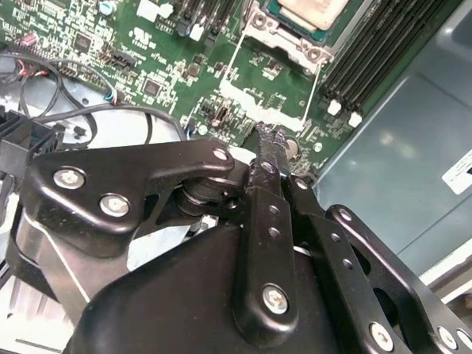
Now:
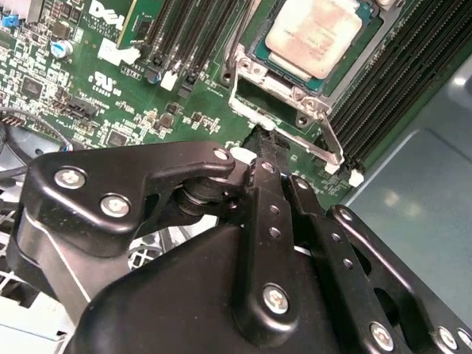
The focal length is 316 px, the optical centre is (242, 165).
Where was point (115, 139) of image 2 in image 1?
[150, 87]
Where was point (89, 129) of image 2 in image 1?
[128, 79]
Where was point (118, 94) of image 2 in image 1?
[153, 47]
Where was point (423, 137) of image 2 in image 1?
[415, 82]
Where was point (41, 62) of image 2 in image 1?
[90, 19]
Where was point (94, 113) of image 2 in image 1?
[133, 64]
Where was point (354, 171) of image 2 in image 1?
[354, 114]
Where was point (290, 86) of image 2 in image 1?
[298, 38]
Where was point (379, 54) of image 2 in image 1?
[376, 7]
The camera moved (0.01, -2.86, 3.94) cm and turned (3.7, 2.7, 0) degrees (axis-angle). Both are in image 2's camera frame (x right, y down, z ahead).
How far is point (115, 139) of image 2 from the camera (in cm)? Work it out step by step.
Match in image 1: (150, 87)
Lens distortion: small
With the camera's turn undone = (150, 87) rotated by (-3.7, -2.7, 0) degrees = (135, 107)
Disparity in y = 107 - 139 = -32 px
Pixels from centre = 107 - 165 = -58 px
Depth = (focal length * move down - pixels from centre * move ahead) / disparity = (316 * (-2.86) - (-58) * 3.94) / (-32) = (-903.76 - (-228.52)) / (-32) = -675.24 / (-32) = 21.1 cm
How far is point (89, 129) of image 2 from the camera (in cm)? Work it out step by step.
Match in image 1: (128, 79)
Lens distortion: small
With the camera's turn undone = (128, 79) rotated by (-3.7, -2.7, 0) degrees = (113, 99)
Disparity in y = 99 - 129 = -30 px
Pixels from centre = 99 - 165 = -66 px
Depth = (focal length * move down - pixels from centre * move ahead) / disparity = (316 * (-2.86) - (-66) * 3.94) / (-30) = (-903.76 - (-260.04)) / (-30) = -643.72 / (-30) = 21.5 cm
